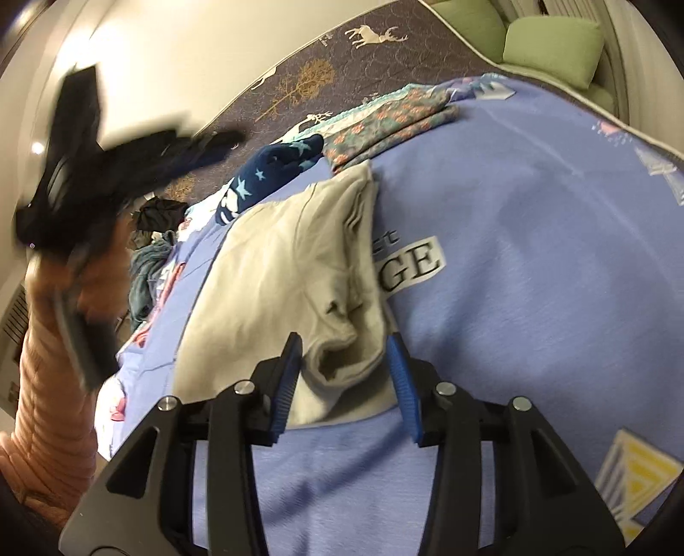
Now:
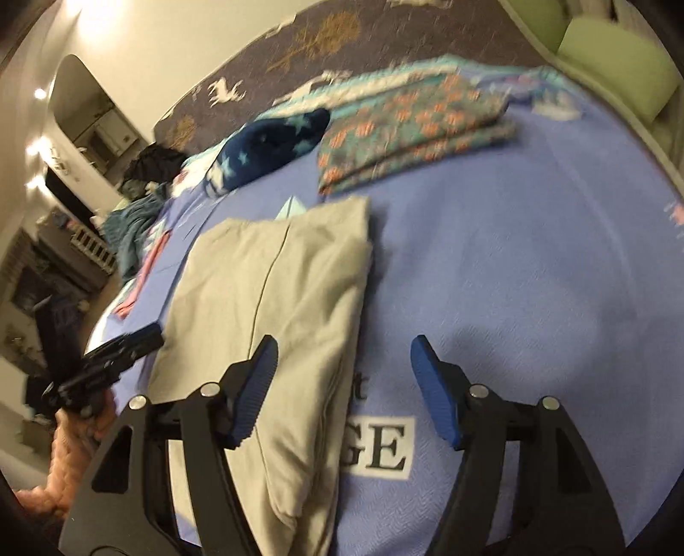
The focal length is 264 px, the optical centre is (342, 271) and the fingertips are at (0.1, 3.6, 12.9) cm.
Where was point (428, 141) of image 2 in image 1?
[402, 126]
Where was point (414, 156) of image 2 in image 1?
[394, 136]
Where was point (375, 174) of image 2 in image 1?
[370, 152]
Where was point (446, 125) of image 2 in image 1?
[412, 114]
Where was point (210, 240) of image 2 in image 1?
[246, 219]
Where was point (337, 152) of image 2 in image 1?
[341, 145]
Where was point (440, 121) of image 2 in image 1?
[408, 113]
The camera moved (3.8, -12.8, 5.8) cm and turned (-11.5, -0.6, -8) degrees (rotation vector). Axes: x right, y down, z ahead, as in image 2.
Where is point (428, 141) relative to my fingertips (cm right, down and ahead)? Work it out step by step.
Match in image 1: (402, 126)
Lens distortion: too large to triangulate
Depth ≈ 22.2 cm
Right of the camera ≈ 8.3 cm
Down from the camera ≈ -12.5 cm
Offset = (right, down, depth) − fingertips = (8.3, -12.5, 22.2) − (0.1, 3.6, 12.9) = (8.2, -16.1, 9.3) cm
Between the fingers? no
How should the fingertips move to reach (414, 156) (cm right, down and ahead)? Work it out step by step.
Match in image 1: (394, 136)
Lens distortion: too large to triangulate
Depth ≈ 22.7 cm
Right of the camera ≈ 6.8 cm
Down from the camera ≈ -10.9 cm
Offset = (right, down, depth) − fingertips = (6.8, -10.9, 22.7) − (0.1, 3.6, 12.9) = (6.7, -14.5, 9.8) cm
Between the fingers? no
